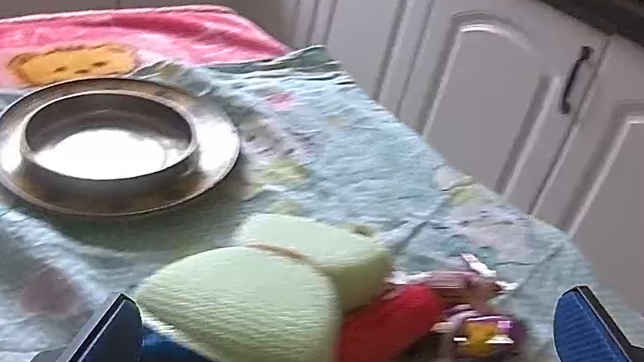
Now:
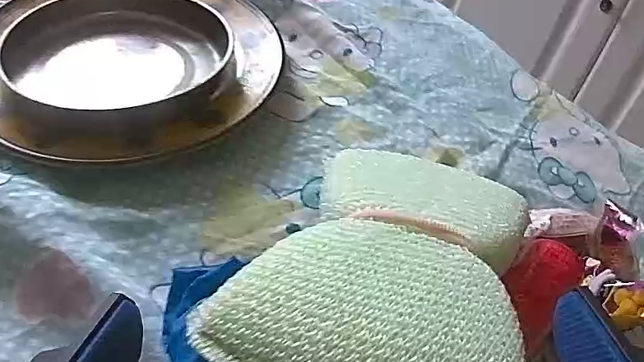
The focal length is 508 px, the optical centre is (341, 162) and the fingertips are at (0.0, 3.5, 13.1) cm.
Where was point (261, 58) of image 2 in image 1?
[220, 152]
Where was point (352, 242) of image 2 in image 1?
[234, 258]
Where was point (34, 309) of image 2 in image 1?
[33, 306]
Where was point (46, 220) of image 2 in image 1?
[48, 248]
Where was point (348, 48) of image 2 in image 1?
[292, 147]
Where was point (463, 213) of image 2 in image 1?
[320, 248]
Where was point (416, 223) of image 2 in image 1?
[282, 251]
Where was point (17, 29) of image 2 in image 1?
[37, 116]
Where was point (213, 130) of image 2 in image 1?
[174, 201]
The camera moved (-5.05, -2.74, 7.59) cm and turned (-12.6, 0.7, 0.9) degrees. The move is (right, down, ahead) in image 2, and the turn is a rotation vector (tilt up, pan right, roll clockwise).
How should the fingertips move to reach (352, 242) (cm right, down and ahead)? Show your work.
Same point in image 1: (234, 258)
Lens distortion: small
Without the rotation = (234, 258) rotated by (12.6, -0.7, -0.9) degrees = (230, 147)
Disparity in x = 230 - 352 = -122 px
Pixels from centre = 230 - 341 = -111 px
Depth = (focal length × move right - pixels from centre × move ahead) / disparity = (508 × (-5.05) - (-111) × 7.59) / (-122) = (-2565.4 - (-842.49)) / (-122) = -1722.91 / (-122) = 14.1 cm
Right of the camera = (x - centre x) × depth / focal length = (352 - 341) × 14.1 / 508 = 0.3 cm
Down from the camera = (y - centre y) × depth / focal length = (242 - 162) × 14.1 / 508 = 2.2 cm
From the fingertips = (right, down, depth) - fingertips = (0.3, 2.2, 14.1) - (0.0, 3.5, 13.1) = (0.3, -1.3, 1.0) cm
Would closing now pinch that exact spot? maybe
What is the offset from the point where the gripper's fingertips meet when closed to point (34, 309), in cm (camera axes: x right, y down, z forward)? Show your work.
Same point in image 1: (33, 306)
Lens distortion: too large to triangulate
Depth by eye ≈ 15.9 cm
Right of the camera ≈ -11.5 cm
Down from the camera ≈ 5.5 cm
From the fingertips = (right, down, depth) - fingertips = (-11.5, 5.5, 15.9) - (0.0, 3.5, 13.1) = (-11.5, 2.0, 2.8) cm
Would closing now pinch that exact spot? no
